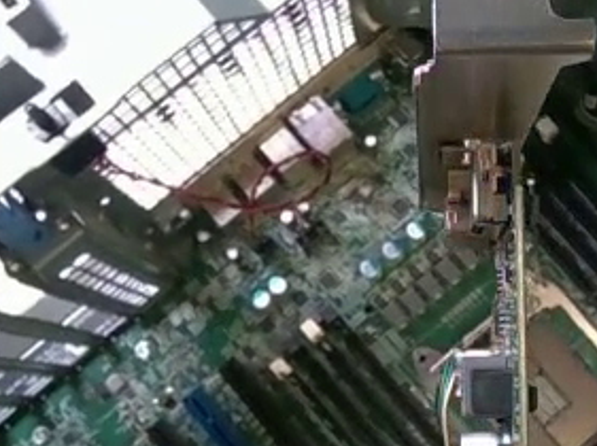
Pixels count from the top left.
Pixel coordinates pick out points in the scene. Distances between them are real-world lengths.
measured distance the spot at pixel (x=275, y=376) to the spot at pixel (x=185, y=24) ... 6.9 inches
3D dist the spot at pixel (x=536, y=207) to the spot at pixel (x=226, y=160) ... 5.4 inches
the spot at pixel (x=232, y=32)-to-spot at pixel (x=226, y=160) depth gap ... 3.8 inches
